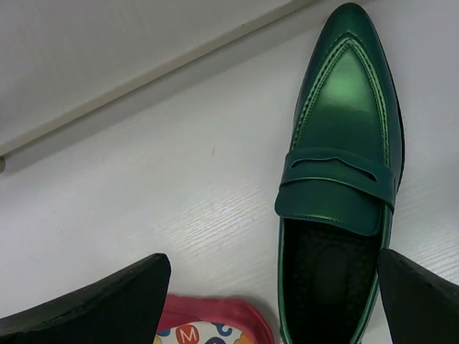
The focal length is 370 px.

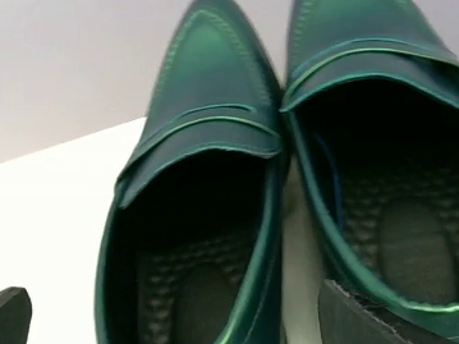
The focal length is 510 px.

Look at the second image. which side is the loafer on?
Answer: right
